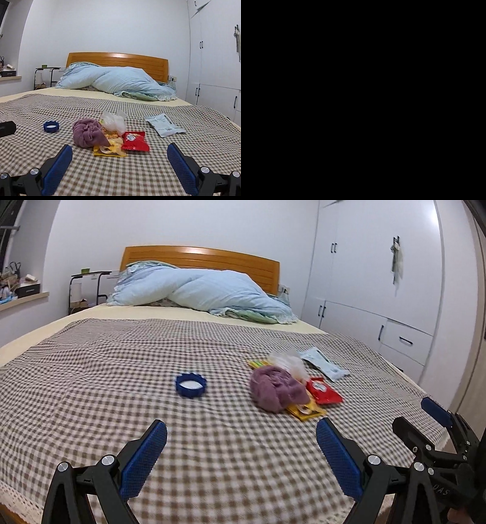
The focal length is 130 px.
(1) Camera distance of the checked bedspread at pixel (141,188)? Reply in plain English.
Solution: 16.5 centimetres or so.
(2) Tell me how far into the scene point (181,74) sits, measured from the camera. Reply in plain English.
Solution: Roughly 206.1 centimetres.
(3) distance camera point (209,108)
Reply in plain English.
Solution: I'd estimate 63.5 centimetres.
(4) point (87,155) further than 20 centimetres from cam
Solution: Yep
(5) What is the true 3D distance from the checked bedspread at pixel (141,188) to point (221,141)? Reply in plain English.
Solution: Looks like 39.3 centimetres.
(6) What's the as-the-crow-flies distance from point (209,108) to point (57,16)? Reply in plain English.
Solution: roughly 303.9 centimetres
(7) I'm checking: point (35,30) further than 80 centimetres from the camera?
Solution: Yep
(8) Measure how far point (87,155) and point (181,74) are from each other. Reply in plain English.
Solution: About 224.4 centimetres.
